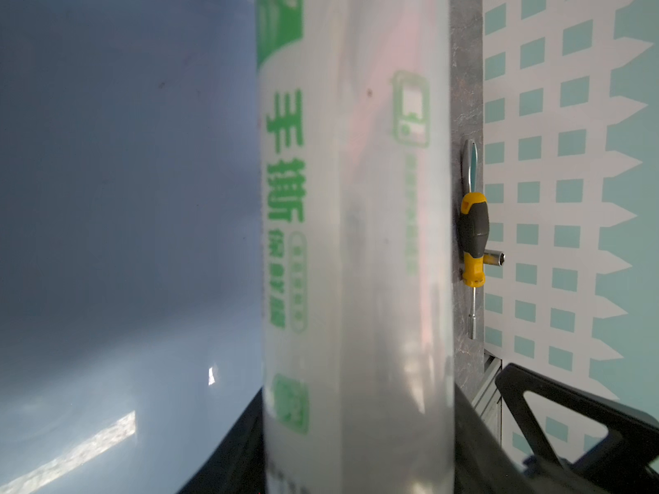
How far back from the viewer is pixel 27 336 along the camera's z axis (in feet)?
0.349

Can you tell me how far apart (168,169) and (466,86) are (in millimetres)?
332

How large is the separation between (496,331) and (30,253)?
21.67 inches

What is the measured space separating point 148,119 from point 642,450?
0.276m

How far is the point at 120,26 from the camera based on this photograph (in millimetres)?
113

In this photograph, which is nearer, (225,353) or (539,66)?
(225,353)

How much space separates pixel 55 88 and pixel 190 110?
4.2 centimetres

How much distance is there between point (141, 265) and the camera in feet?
0.410

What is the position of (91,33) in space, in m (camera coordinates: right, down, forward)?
(-0.086, -0.073, 0.108)

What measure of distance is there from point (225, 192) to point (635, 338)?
1.634 ft

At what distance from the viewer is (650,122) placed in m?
0.279

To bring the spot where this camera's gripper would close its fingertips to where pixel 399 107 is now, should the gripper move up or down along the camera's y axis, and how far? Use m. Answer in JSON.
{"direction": "up", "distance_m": 0.075}

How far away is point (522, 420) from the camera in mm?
158

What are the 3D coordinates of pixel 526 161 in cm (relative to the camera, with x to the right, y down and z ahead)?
(29.4, -11.9, 38.0)

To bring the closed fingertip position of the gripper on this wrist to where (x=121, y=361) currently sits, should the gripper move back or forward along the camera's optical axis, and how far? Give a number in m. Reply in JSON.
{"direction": "forward", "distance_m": 0.028}

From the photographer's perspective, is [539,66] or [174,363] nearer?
[174,363]

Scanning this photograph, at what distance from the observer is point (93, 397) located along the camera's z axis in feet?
0.391

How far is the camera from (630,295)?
0.317 m

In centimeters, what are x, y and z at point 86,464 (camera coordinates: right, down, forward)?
(-9.4, 8.0, 12.0)

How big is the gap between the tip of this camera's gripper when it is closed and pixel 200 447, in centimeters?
10.0

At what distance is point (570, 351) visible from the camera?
37.9 cm

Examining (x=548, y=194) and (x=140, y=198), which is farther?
(x=548, y=194)

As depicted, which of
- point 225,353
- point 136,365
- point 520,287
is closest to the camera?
point 136,365

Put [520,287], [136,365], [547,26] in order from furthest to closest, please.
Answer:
1. [520,287]
2. [547,26]
3. [136,365]

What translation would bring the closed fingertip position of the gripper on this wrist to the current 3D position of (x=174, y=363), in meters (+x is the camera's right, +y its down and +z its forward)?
(-0.080, 0.002, 0.040)

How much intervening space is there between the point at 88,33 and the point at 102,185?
0.051 meters

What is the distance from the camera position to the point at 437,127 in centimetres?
5.7
